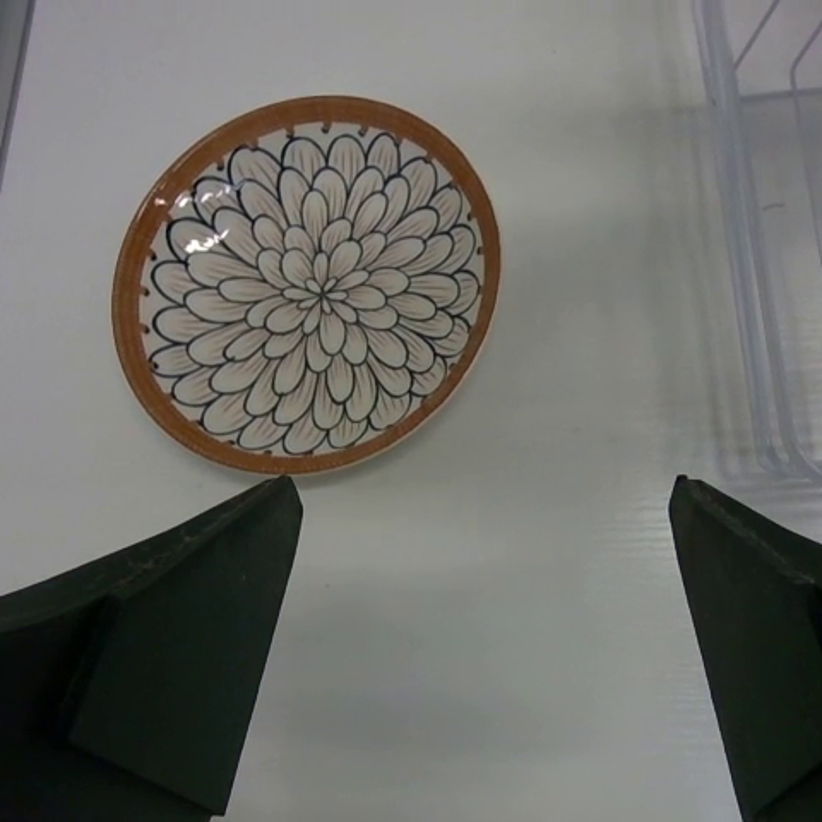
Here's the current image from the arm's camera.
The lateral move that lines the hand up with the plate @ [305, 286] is 0.103 metres left.
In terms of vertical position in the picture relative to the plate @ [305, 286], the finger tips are further down.
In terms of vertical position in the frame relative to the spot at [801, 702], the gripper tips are further up.
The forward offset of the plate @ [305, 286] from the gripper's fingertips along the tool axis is 0.205 metres.
